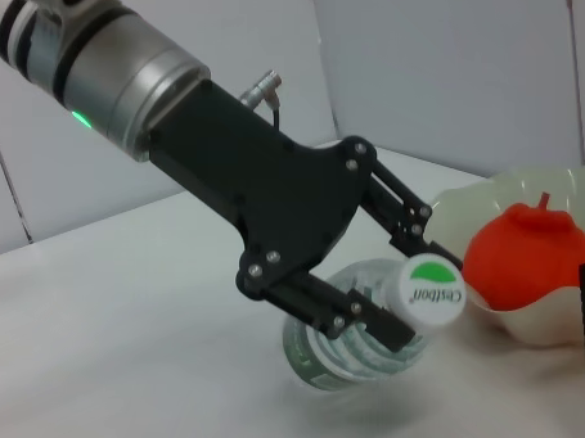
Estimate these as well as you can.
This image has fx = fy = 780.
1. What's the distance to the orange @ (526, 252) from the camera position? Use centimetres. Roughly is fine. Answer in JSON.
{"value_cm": 47}
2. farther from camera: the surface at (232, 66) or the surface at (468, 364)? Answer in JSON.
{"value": "surface at (232, 66)"}
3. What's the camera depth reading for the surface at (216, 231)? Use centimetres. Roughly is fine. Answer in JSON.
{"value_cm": 78}
